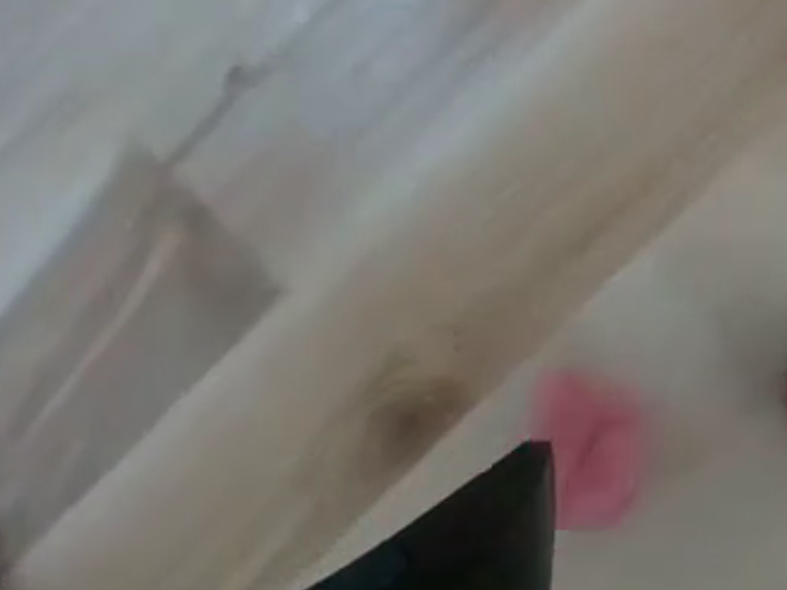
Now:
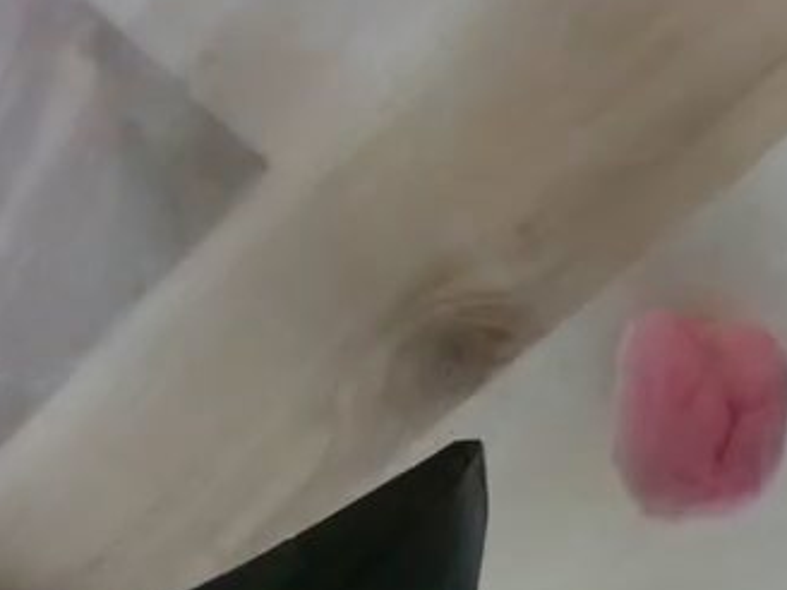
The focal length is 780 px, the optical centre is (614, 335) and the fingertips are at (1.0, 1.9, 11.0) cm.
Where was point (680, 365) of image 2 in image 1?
[577, 425]
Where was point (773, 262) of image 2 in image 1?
[633, 347]
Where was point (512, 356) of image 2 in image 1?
[450, 424]
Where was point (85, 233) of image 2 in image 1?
[158, 343]
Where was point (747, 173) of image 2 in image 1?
[607, 284]
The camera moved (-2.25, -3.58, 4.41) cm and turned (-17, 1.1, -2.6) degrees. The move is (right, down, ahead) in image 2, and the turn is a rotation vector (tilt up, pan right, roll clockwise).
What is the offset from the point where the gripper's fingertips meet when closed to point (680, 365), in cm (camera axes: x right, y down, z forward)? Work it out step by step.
Match in image 1: (577, 425)
Lens distortion: small
Corrected for the turn = (577, 425) rotated by (17, -1.1, 2.6) degrees = (563, 189)
Parallax in y = 189 - 365 = -176 px
Pixels from centre = 189 - 335 = -146 px
Depth = (focal length · move down - pixels from centre · move ahead) / parallax = (780 · (-3.58) - (-146) · 4.41) / (-176) = (-2792.4 - (-643.86)) / (-176) = -2148.54 / (-176) = 12.2 cm
Right of the camera = (x - centre x) · depth / focal length = (680 - 614) · 12.2 / 780 = 1.0 cm
Down from the camera = (y - centre y) · depth / focal length = (365 - 335) · 12.2 / 780 = 0.5 cm
From the fingertips = (right, down, depth) - fingertips = (1.0, 0.5, 12.2) - (1.0, 1.9, 11.0) = (0.0, -1.4, 1.2) cm
Between the fingers? no
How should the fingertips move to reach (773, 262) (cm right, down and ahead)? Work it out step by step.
Match in image 1: (633, 347)
Lens distortion: small
Corrected for the turn = (633, 347) rotated by (17, -1.1, 2.6) degrees = (623, 110)
Parallax in y = 110 - 262 = -152 px
Pixels from centre = 110 - 335 = -225 px
Depth = (focal length · move down - pixels from centre · move ahead) / parallax = (780 · (-3.58) - (-225) · 4.41) / (-152) = (-2792.4 - (-992.25)) / (-152) = -1800.15 / (-152) = 11.8 cm
Right of the camera = (x - centre x) · depth / focal length = (773 - 614) · 11.8 / 780 = 2.4 cm
Down from the camera = (y - centre y) · depth / focal length = (262 - 335) · 11.8 / 780 = -1.1 cm
From the fingertips = (right, down, depth) - fingertips = (2.4, -1.1, 11.8) - (1.0, 1.9, 11.0) = (1.4, -3.0, 0.8) cm
Between the fingers? no
